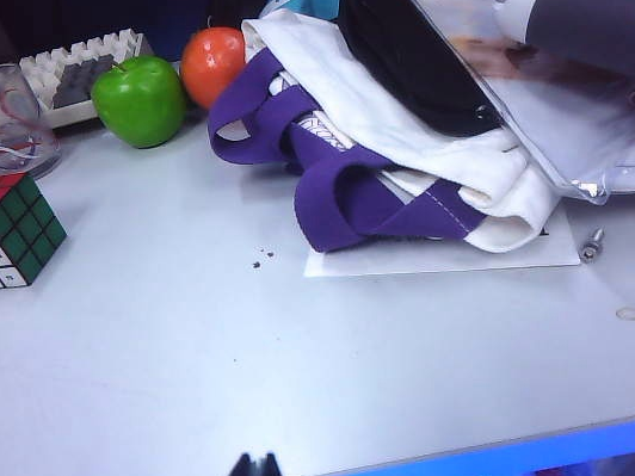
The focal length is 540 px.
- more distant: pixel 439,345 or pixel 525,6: pixel 525,6
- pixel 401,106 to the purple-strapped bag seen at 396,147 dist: 5.9 cm
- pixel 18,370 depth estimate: 30.2 cm
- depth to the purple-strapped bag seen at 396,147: 31.4 cm
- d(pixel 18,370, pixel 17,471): 7.1 cm
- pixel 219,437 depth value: 24.1 cm
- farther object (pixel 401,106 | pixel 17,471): pixel 401,106
